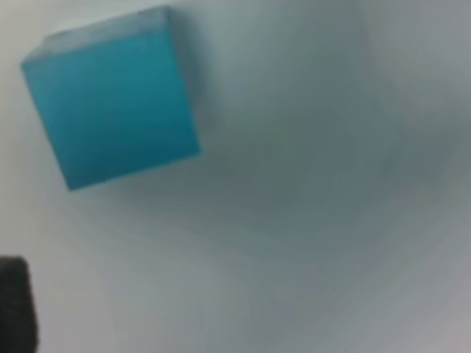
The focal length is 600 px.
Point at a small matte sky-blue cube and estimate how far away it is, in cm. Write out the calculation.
Pixel: (106, 85)
Opposite edges: (92, 25), (133, 171)
Span in pixels = √((133 − 92)² + (171 − 25)²) = 152 px
Real span ≈ 4.5 cm
Depth = focal length × real span ÷ span in pixels = 600 × 4.5 ÷ 152 = 17.8 cm
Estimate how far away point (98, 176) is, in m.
0.171
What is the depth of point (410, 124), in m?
0.213
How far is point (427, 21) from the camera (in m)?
0.202
